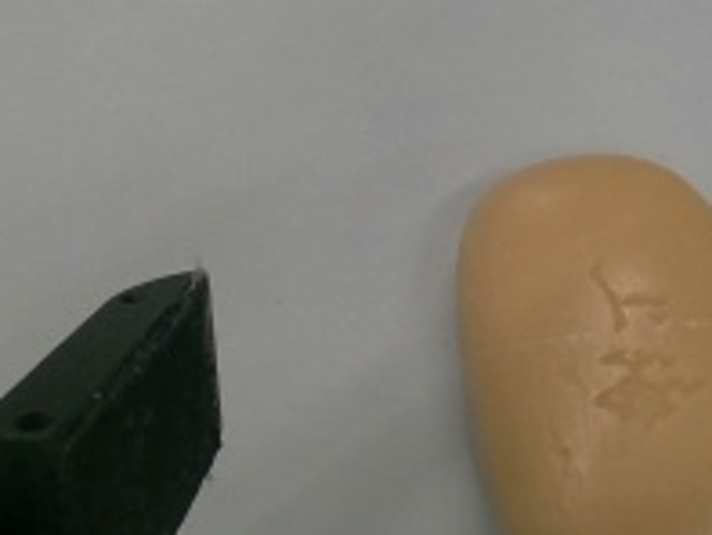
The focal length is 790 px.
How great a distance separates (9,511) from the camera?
6.7 cm

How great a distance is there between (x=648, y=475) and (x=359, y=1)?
5.53 inches

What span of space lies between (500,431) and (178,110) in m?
0.11

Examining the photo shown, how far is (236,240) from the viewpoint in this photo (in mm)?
178

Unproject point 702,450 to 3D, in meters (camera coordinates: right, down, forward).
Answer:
(0.057, 0.030, 0.123)

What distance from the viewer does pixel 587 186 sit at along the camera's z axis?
0.492 ft

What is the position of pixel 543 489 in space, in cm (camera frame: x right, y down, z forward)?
(3.1, 3.6, 12.6)

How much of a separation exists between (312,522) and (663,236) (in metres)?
0.09

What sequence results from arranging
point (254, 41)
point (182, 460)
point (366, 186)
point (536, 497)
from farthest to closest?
1. point (254, 41)
2. point (366, 186)
3. point (536, 497)
4. point (182, 460)

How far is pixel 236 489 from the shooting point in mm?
153

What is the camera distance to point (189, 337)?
3.55 inches

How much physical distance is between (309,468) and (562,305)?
0.06 meters

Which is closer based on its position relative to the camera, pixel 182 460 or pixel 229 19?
pixel 182 460

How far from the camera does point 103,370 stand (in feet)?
0.25

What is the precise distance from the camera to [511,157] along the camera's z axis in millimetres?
181

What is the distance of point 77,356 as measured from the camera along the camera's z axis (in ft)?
0.26

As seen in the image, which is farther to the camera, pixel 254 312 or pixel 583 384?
pixel 254 312

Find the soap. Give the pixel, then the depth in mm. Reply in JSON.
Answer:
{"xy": [634, 395], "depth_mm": 128}
